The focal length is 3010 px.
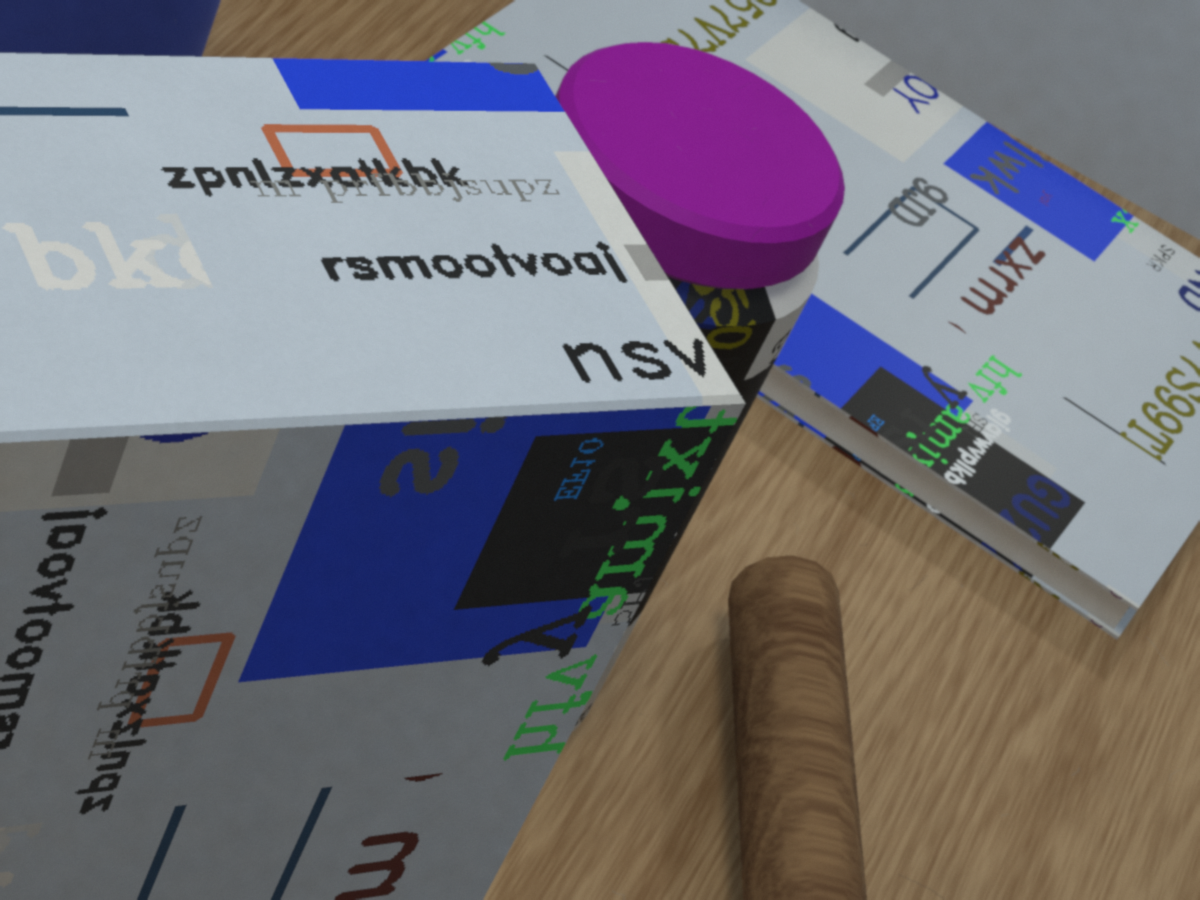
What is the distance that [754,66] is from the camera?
0.838 metres

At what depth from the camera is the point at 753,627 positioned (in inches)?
25.78

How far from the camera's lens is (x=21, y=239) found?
0.324m

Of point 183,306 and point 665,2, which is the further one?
point 665,2

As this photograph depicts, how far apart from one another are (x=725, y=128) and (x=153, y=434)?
26.0 centimetres

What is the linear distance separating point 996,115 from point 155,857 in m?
0.670

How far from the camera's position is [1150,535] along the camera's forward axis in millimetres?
745

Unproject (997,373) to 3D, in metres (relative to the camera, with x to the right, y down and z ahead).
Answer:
(0.102, -0.020, 0.772)

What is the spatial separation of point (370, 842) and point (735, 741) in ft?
0.870

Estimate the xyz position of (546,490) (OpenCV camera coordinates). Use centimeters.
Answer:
(-0.6, 0.5, 34.6)

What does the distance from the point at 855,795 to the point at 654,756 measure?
0.045 meters

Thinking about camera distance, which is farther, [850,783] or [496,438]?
[850,783]

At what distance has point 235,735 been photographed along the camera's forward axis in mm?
355

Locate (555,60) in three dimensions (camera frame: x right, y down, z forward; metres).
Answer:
(-0.012, -0.104, 0.804)

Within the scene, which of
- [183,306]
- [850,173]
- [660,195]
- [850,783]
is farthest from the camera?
[850,173]

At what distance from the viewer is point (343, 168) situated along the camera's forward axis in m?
0.353

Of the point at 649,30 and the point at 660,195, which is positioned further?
the point at 649,30

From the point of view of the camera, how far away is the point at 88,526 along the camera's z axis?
316 mm

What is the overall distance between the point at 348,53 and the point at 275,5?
2.4cm

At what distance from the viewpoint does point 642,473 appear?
1.152 feet

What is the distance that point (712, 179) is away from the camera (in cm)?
54.0

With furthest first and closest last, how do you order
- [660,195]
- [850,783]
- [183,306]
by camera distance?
[850,783] → [660,195] → [183,306]

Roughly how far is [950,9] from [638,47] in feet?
1.421
